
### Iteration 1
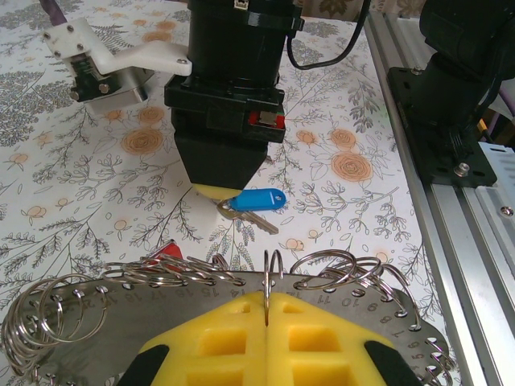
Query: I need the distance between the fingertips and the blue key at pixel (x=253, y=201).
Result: approximately 16.8 cm
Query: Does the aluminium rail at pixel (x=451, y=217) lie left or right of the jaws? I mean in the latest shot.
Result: right
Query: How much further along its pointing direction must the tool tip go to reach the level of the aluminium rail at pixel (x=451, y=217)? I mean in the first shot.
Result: approximately 16.5 cm

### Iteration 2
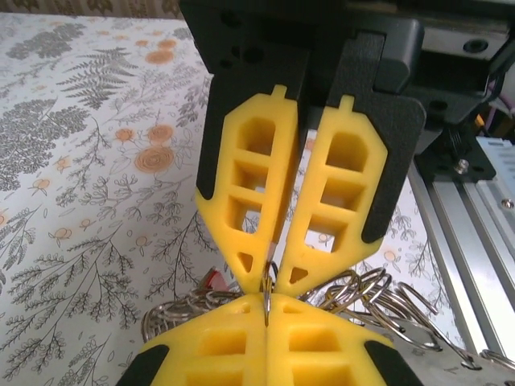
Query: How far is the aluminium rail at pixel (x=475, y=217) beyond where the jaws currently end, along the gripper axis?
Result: approximately 17.4 cm
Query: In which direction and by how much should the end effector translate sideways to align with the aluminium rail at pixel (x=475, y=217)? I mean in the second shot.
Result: right: 19.1 cm
